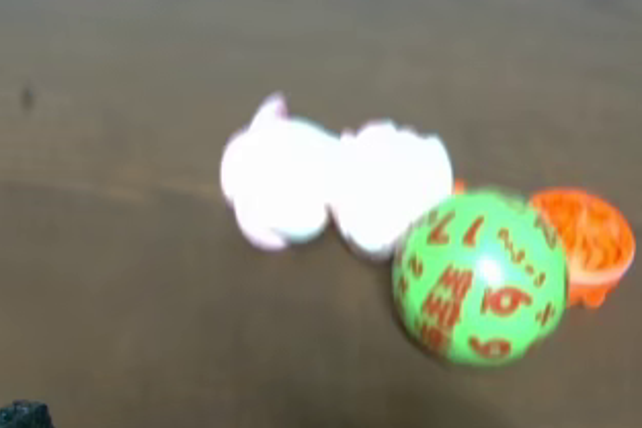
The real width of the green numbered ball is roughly 6 centimetres.
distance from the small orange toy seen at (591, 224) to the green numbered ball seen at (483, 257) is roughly 9 centimetres
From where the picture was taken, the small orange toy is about 29 centimetres away.
